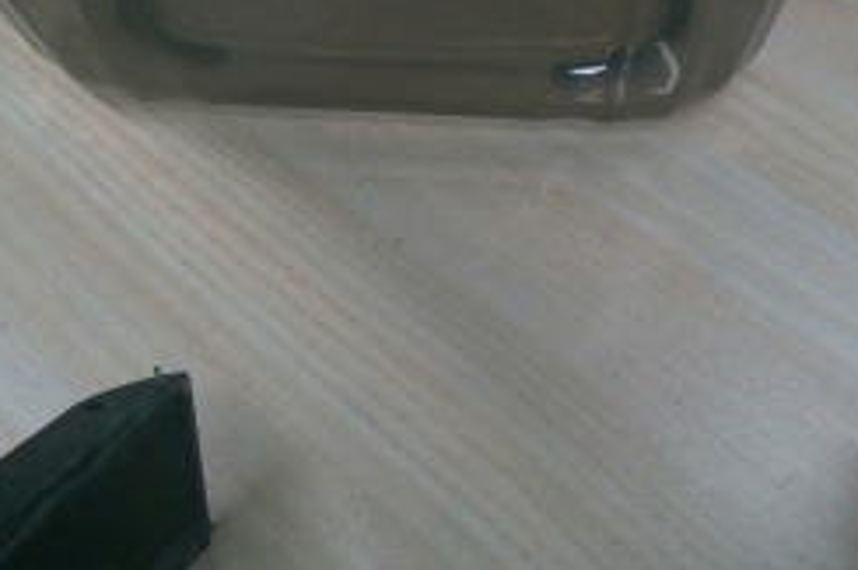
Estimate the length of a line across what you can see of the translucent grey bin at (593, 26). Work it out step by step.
Actual size ≈ 13.8 cm
Opposite edges: (19, 24), (768, 24)
Size in the image = 768 - 19 = 749 px
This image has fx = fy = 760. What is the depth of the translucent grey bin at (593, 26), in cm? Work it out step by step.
Distance from the camera = focal length × actual size / size in the image = 760 × 13.8 / 749 = 14.0 cm
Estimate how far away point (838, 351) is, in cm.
11.0
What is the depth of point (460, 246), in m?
0.118
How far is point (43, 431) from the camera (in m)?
0.070
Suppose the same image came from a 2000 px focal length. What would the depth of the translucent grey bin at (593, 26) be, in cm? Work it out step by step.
Distance from the camera = focal length × actual size / size in the image = 2000 × 13.8 / 749 = 36.8 cm
